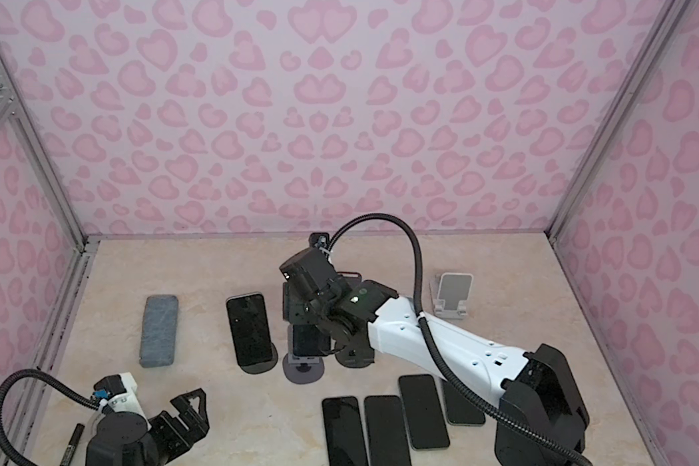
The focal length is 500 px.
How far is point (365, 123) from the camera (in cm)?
103.7
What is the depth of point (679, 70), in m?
0.877
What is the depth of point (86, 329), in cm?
105.5
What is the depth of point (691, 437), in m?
0.876
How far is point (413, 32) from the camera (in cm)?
90.5
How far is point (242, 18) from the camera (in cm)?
88.3
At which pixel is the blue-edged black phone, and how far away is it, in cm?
(390, 453), 87.5 cm
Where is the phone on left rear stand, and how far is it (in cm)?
(247, 314), 91.0 cm
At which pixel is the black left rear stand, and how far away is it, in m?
(253, 357), 0.943 m
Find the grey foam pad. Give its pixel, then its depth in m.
(158, 329), 1.020 m
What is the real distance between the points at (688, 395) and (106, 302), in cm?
115.1
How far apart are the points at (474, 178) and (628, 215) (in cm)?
31.4
